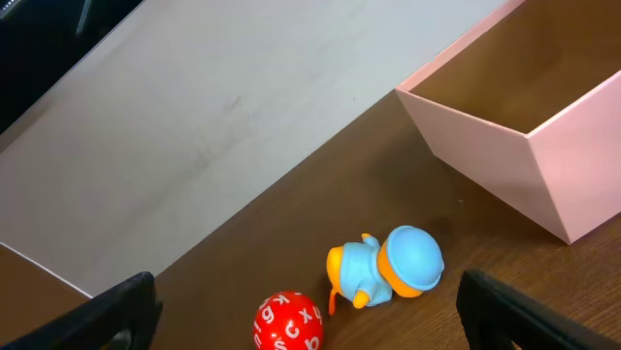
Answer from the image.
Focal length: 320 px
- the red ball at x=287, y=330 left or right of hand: left
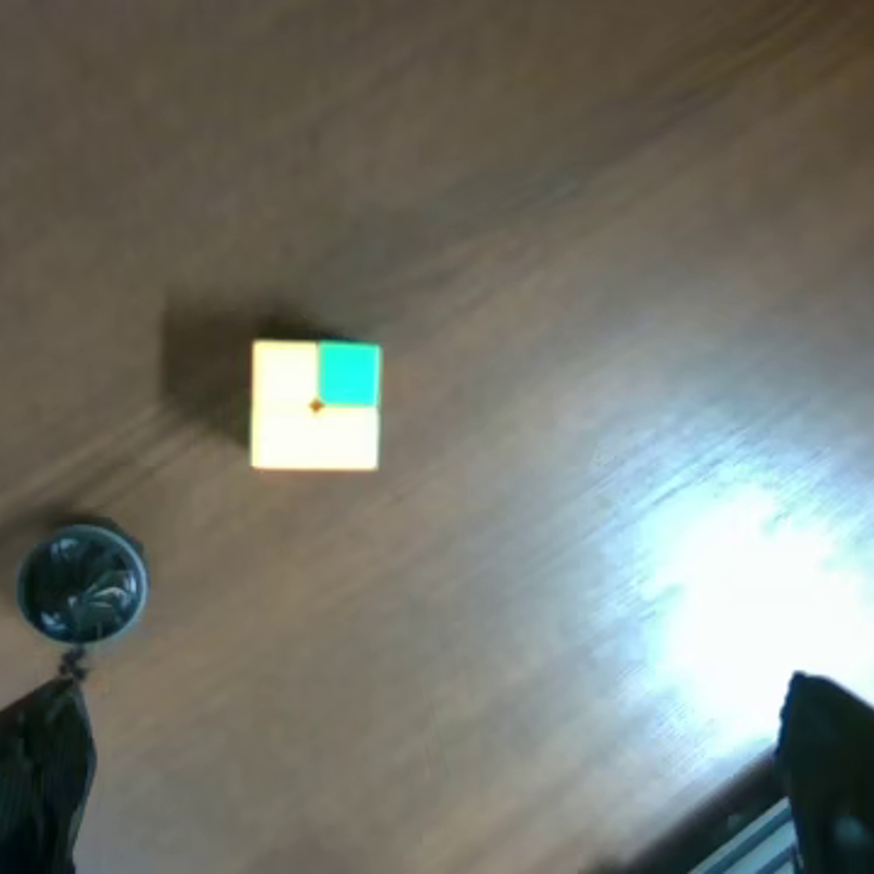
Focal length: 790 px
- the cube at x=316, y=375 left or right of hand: left
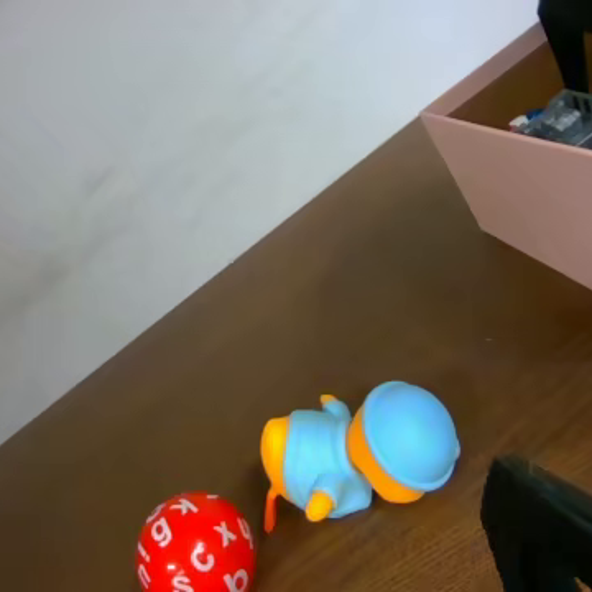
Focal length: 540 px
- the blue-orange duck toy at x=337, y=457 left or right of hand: right
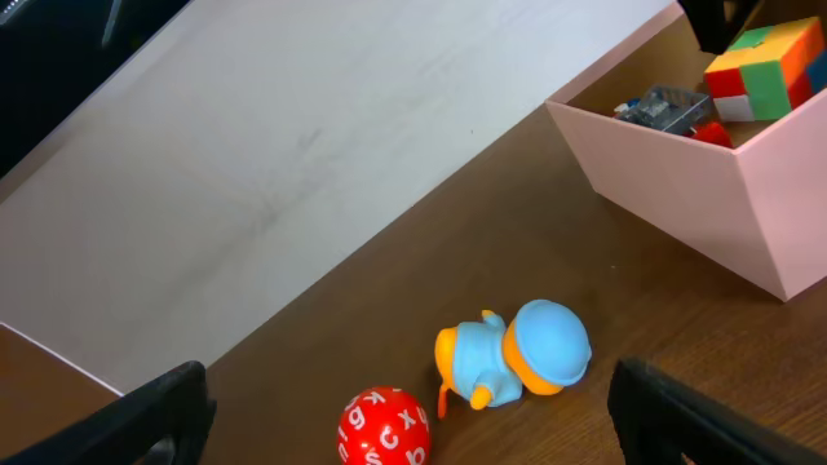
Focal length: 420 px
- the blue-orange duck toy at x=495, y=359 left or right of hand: right
